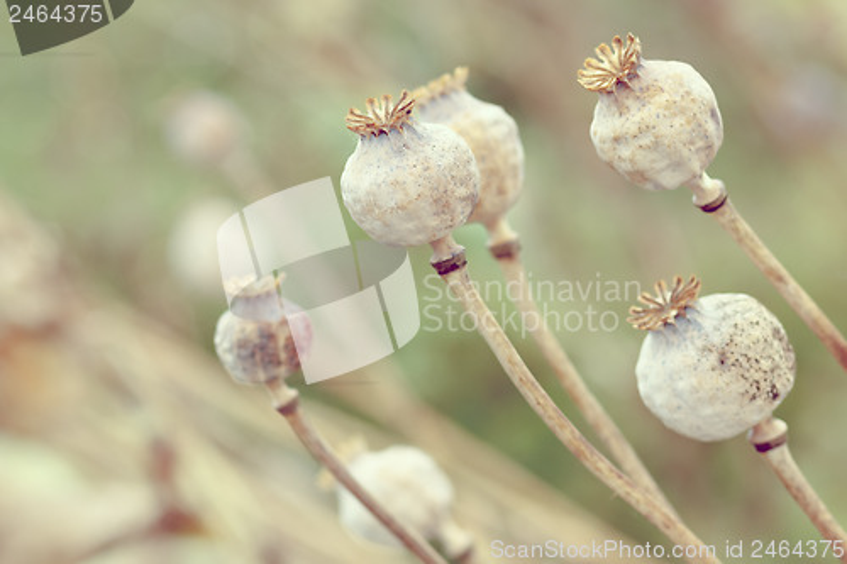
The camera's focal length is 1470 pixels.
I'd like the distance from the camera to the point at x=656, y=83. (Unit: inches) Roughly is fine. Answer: approx. 14 inches
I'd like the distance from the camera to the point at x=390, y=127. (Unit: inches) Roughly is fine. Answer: approx. 14 inches
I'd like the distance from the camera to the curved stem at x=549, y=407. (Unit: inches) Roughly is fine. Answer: approx. 14 inches
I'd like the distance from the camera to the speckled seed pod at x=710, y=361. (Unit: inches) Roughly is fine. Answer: approx. 15 inches
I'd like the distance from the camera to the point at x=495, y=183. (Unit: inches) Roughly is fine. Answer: approx. 17 inches
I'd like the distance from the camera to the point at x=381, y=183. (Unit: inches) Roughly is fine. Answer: approx. 14 inches
